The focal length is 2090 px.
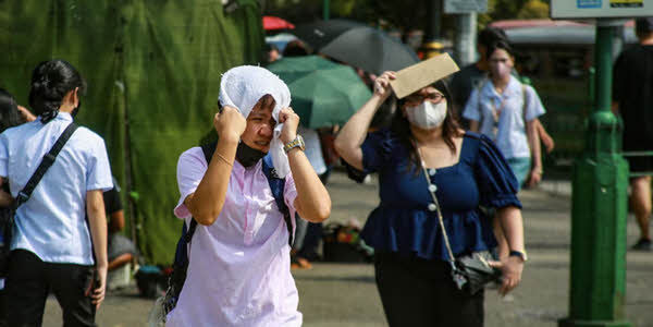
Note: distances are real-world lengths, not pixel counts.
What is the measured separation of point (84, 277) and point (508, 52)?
6.55 meters

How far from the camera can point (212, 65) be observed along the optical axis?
1661cm

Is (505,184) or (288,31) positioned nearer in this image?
(505,184)

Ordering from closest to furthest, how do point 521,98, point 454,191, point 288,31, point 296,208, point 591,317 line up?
1. point 296,208
2. point 454,191
3. point 591,317
4. point 521,98
5. point 288,31

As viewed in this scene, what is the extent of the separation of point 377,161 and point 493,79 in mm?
6112

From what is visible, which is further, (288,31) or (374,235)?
(288,31)

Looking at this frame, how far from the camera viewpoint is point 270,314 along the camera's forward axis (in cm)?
699

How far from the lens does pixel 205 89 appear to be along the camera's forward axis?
1667 cm

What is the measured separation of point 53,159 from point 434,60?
5.82 feet

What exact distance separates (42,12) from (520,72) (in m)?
32.0

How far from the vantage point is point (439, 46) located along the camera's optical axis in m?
18.1

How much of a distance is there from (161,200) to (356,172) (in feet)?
23.2

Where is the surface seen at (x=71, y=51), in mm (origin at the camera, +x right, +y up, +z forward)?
(-1971, 861, 16141)

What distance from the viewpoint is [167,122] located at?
54.9 feet

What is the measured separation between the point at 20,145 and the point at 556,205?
2279 centimetres

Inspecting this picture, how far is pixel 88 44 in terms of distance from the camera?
16.1 meters

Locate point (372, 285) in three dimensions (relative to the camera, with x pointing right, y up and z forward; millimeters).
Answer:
(391, -1026, 17672)

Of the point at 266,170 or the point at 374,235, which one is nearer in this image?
the point at 266,170

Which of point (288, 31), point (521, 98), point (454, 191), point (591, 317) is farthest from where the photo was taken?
point (288, 31)

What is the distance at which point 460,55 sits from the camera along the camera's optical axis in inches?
811

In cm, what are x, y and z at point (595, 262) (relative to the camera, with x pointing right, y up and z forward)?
(165, -60, 1280)

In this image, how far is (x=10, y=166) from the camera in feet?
31.0

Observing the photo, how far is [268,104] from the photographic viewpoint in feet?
22.3
